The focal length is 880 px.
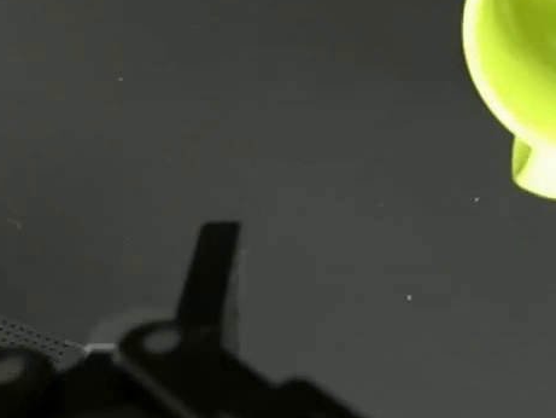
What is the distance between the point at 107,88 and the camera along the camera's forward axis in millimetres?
387

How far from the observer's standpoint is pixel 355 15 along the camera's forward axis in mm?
333

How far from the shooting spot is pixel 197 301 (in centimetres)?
13.0

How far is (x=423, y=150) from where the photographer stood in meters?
0.366

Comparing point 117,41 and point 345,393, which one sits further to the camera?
point 345,393

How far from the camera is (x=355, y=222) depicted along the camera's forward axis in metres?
0.402

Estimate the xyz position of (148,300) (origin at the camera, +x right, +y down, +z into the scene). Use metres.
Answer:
(-0.067, 0.047, 0.471)

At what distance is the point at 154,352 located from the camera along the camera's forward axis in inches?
4.52

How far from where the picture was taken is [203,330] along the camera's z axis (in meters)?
0.123

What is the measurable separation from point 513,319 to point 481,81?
0.706 ft

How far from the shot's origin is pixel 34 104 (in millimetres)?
404

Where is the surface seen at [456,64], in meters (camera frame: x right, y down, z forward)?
(0.069, -0.056, 0.336)

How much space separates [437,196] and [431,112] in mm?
43

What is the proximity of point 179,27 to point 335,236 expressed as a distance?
0.121m

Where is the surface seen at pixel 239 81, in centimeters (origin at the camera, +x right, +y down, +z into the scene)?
(-1.6, -5.3, 36.7)

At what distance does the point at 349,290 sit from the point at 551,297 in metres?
0.095

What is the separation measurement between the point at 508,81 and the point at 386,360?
0.810 ft

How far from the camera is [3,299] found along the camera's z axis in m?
0.502

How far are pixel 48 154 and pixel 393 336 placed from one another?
7.46 inches

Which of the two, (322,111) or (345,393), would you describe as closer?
(322,111)
